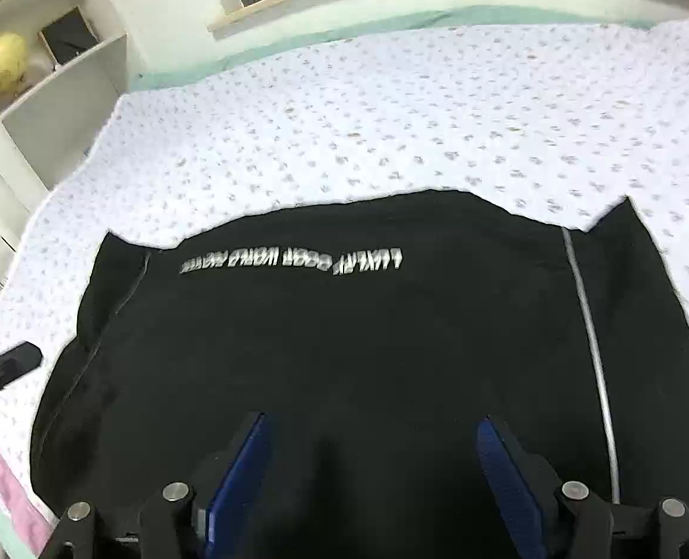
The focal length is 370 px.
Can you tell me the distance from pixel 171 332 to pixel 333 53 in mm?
815

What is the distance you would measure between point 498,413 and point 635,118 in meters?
0.52

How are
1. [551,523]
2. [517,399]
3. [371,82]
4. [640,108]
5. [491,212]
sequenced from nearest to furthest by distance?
[551,523] < [517,399] < [491,212] < [640,108] < [371,82]

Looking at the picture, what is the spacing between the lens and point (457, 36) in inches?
26.30

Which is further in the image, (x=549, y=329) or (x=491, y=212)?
(x=491, y=212)

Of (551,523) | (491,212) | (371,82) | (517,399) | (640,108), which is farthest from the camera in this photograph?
(371,82)

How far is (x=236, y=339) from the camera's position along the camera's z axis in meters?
0.21

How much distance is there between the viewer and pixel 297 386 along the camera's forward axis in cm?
18.5

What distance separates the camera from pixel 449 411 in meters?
0.16

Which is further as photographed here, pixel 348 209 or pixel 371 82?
pixel 371 82

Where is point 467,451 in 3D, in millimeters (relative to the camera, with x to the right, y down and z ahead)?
(56, 78, 147)

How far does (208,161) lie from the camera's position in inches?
24.39

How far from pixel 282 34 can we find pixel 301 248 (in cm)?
100.6

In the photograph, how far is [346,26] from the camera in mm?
854

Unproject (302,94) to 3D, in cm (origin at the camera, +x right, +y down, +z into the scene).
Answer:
(-9.3, -39.1, 69.6)

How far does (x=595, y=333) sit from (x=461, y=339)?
3.16 inches

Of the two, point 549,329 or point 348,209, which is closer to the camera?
point 549,329

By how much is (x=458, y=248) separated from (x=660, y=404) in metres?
0.15

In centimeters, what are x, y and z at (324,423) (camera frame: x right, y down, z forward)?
(-1.1, 7.1, 17.0)

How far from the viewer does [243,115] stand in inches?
28.25

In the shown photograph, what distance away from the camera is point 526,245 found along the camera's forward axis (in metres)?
0.21

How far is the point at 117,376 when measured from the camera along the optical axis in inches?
9.05

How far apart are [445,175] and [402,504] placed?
1.211ft
